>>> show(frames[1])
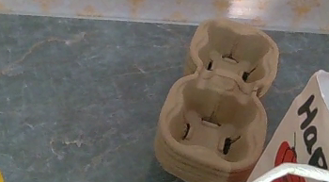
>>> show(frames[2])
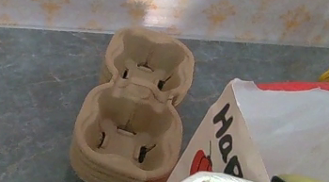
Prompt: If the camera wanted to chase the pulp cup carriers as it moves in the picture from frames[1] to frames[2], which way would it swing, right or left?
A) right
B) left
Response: B)

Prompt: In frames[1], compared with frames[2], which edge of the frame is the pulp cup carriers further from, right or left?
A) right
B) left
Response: B)

